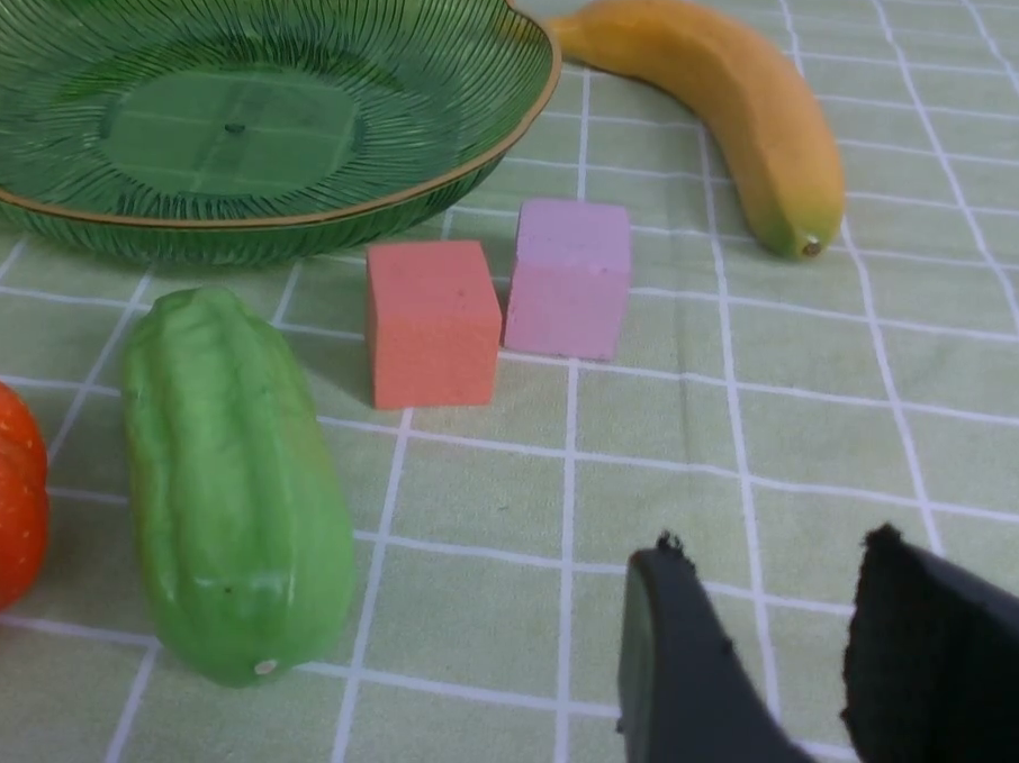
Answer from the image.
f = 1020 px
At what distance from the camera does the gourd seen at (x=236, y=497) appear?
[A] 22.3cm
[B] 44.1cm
[A]
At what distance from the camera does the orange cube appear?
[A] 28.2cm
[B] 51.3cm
[A]
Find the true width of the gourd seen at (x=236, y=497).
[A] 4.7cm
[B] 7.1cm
[A]
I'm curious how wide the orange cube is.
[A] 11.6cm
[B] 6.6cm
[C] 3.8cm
[C]
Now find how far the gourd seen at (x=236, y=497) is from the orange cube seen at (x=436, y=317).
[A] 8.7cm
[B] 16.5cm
[A]
